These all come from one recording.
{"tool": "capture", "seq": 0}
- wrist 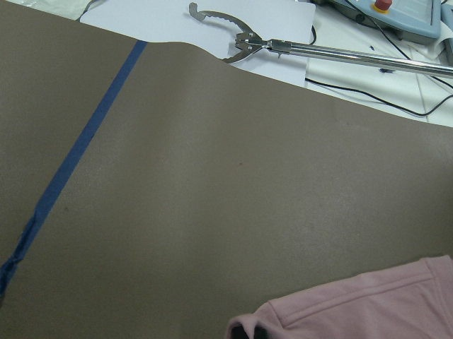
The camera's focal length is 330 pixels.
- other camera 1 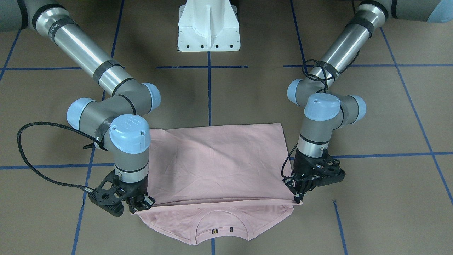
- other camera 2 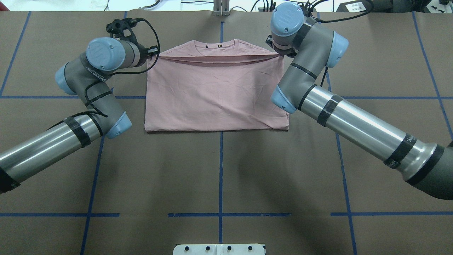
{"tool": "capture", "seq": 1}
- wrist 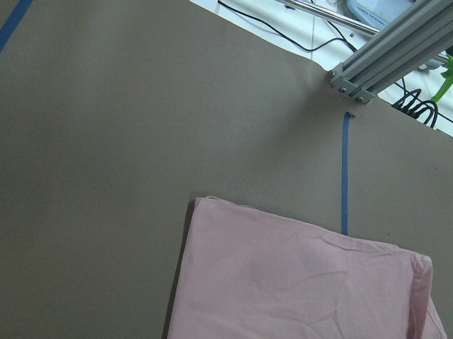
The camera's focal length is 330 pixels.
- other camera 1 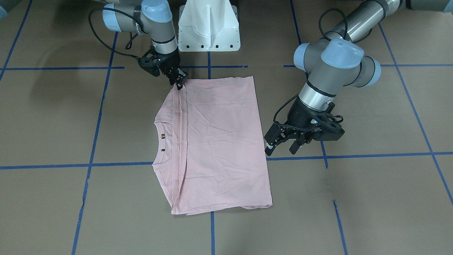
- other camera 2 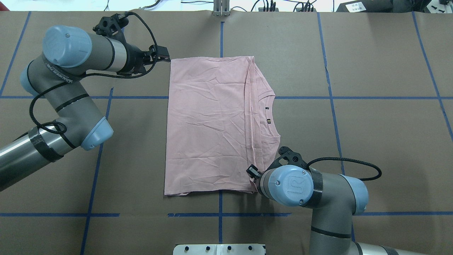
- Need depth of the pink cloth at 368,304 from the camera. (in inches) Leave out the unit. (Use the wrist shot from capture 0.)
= 8.8
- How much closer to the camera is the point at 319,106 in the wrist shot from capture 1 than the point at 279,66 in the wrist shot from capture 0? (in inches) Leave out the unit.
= 2.7
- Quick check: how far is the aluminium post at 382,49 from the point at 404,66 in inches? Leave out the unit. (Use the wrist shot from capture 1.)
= 1.6
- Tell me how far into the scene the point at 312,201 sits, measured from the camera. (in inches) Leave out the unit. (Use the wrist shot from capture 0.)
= 10.3
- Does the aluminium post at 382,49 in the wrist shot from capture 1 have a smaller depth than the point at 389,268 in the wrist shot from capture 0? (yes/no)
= No.
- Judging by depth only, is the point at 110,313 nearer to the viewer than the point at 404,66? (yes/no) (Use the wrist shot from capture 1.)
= Yes.
